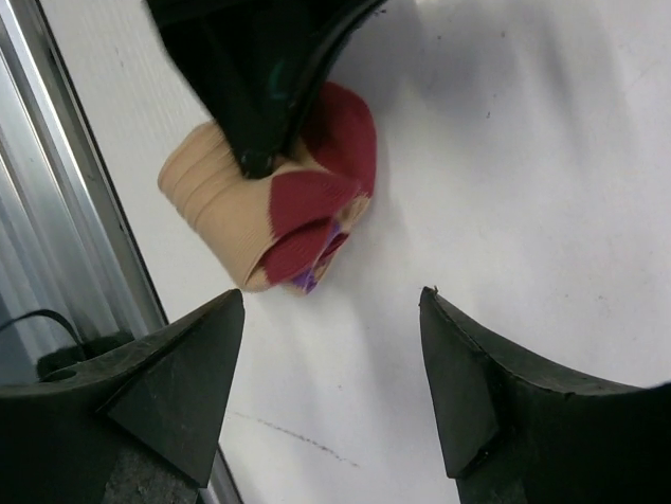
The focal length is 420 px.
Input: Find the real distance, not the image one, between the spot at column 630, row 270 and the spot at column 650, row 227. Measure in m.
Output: 0.025
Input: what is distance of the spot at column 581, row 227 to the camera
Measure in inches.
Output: 8.5
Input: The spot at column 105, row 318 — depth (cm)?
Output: 27.0
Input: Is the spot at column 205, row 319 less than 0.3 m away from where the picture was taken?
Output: yes
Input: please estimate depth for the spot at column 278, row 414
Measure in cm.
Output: 26.6
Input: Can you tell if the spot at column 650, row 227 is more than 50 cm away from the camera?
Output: no
